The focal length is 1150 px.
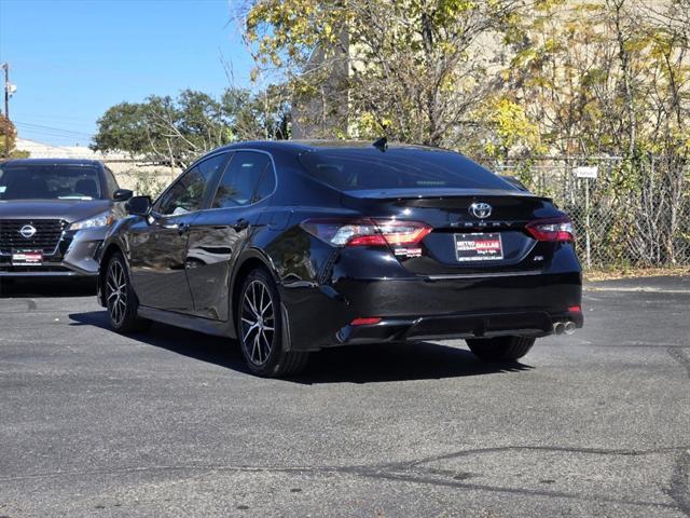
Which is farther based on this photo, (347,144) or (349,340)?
(347,144)

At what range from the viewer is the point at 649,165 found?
1642cm

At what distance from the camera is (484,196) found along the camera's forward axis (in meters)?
7.11

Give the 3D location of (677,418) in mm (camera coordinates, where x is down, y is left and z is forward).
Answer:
(848, -1773, 6125)

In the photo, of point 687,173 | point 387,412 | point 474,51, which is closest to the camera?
point 387,412

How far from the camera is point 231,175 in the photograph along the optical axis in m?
8.44

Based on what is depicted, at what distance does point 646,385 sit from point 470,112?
34.6 ft

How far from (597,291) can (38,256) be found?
22.1ft

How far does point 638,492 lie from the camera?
4.65 m

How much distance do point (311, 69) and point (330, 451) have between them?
13185 mm

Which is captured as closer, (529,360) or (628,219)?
(529,360)

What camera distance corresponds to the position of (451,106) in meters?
16.9

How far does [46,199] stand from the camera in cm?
1464

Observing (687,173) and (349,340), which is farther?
(687,173)

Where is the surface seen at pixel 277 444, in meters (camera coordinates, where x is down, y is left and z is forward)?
(0.89, 0.33, 5.55)

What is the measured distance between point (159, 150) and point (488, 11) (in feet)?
21.4

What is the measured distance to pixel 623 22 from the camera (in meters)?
21.0

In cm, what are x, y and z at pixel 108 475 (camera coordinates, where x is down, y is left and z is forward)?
(93, 102, 496)

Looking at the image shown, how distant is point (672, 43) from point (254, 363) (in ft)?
42.8

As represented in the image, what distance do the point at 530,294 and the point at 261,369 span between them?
1.82 m

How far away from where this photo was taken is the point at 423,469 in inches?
198

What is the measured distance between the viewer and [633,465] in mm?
5098

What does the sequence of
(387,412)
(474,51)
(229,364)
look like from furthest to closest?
(474,51)
(229,364)
(387,412)
